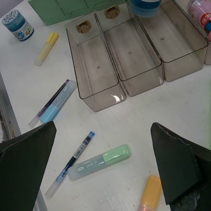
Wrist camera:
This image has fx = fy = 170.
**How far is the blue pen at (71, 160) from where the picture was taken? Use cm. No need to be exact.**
about 33 centimetres

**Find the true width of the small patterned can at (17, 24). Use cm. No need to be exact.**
about 6 centimetres

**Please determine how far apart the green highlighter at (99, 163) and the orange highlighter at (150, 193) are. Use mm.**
about 96 millimetres

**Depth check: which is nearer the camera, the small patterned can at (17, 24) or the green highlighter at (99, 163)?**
the green highlighter

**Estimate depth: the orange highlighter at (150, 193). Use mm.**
about 251 millimetres

